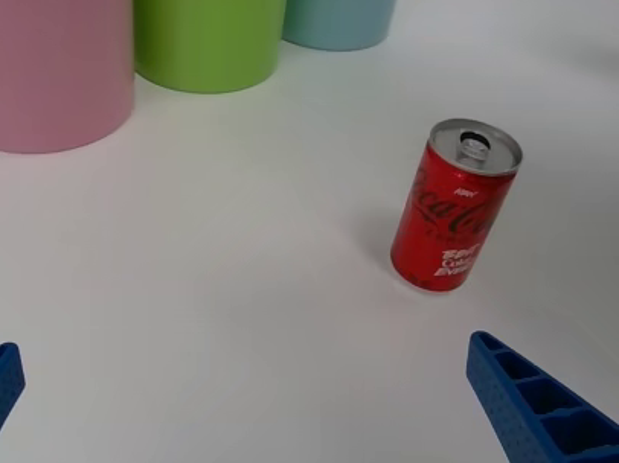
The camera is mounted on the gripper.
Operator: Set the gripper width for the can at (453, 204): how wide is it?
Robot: Approximately 0.051 m
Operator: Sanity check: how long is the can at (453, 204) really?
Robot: Approximately 0.110 m
